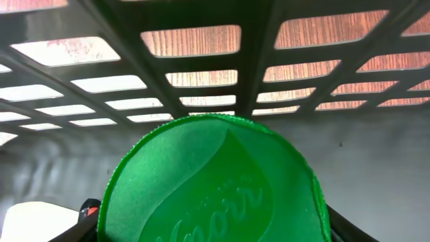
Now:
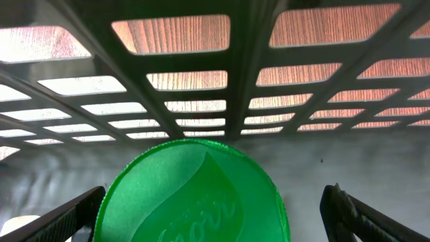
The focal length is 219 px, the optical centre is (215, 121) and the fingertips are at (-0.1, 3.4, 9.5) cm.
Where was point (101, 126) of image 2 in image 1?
[99, 107]
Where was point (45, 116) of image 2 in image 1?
[35, 95]
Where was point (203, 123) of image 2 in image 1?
[211, 102]
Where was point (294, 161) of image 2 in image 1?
[311, 145]
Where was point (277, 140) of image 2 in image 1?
[291, 122]
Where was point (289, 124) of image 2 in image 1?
[307, 101]
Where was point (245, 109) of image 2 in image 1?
[259, 82]
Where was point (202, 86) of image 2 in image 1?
[210, 50]
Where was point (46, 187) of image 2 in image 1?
[48, 174]
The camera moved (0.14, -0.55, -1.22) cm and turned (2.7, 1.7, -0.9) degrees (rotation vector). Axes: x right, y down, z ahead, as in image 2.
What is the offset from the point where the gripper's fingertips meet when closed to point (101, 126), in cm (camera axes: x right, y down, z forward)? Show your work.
Same point in image 1: (99, 107)
Lens distortion: small, but the point shifts too little to triangulate reliably
Depth by eye ≈ 11.8 cm
Right of the camera = (x - centre x) · depth / focal length = (101 - 215) · 11.8 / 219 = -6.1 cm
Down from the camera = (y - centre y) · depth / focal length = (126 - 121) · 11.8 / 219 = 0.3 cm
Offset = (right, down, depth) - fingertips = (-6.1, 0.3, 11.8) - (-0.1, 3.4, 9.5) = (-6.0, -3.1, 2.3) cm
Would closing now pinch that exact spot? no
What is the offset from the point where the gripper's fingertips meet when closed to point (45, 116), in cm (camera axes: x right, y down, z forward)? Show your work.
Same point in image 1: (35, 95)
Lens distortion: small
Without the rotation = (35, 95) rotated by (-2.7, -1.7, 0.9) degrees = (25, 102)
Shift in x = 25 - 45 = -20 px
Pixels from centre = 25 - 215 = -190 px
Depth = (focal length · move right - pixels from centre · move ahead) / shift = (219 · 0.14 - (-190) · (-1.22)) / (-20) = (30.66 - 231.8) / (-20) = -201.14 / (-20) = 10.1 cm
Right of the camera ≈ -8.0 cm
Down from the camera ≈ -0.2 cm
Offset = (right, down, depth) - fingertips = (-8.0, -0.2, 10.1) - (-0.1, 3.4, 9.5) = (-7.9, -3.6, 0.6) cm
Would closing now pinch that exact spot? no
